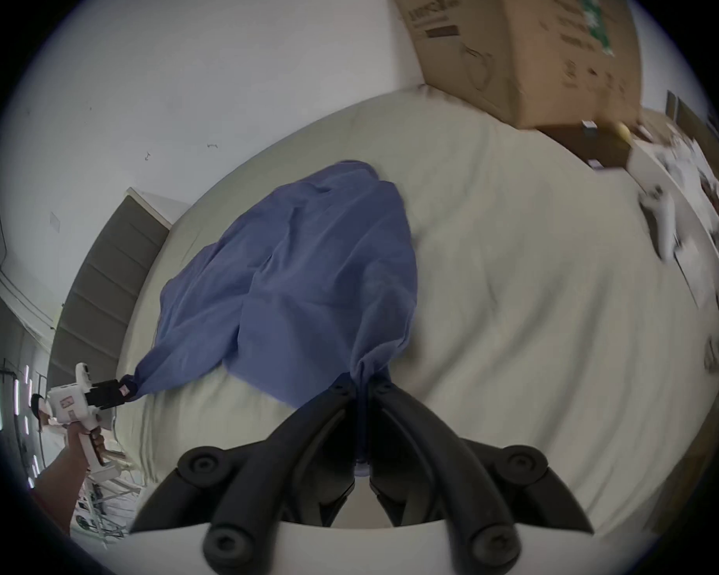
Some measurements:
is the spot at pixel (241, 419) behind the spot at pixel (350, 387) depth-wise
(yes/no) yes
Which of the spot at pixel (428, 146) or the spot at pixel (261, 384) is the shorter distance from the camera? the spot at pixel (261, 384)
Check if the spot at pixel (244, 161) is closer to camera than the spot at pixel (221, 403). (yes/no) no
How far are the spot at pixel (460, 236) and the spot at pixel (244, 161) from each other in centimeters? about 100.7 cm
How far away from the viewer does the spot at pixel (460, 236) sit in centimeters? about 21.4 cm
